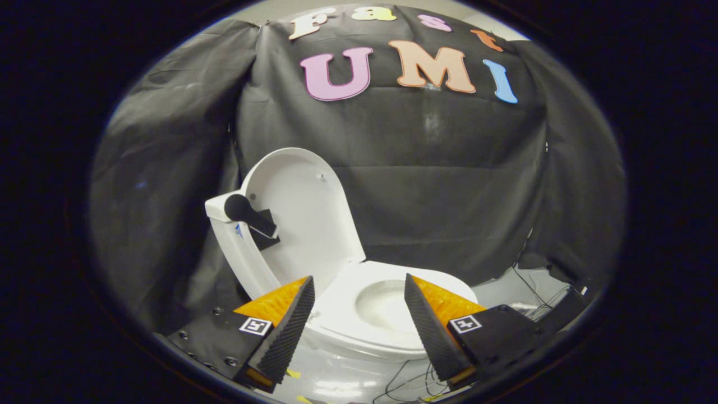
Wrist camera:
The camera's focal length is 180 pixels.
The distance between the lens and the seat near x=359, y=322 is 330 mm.
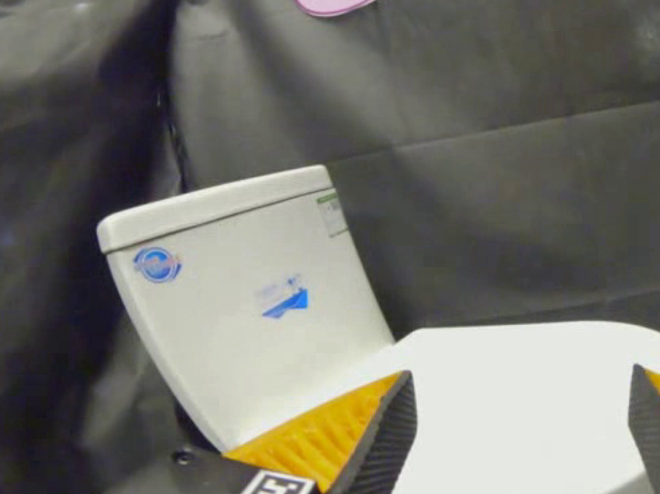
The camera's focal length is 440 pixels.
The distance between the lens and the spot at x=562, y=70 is 604 mm.
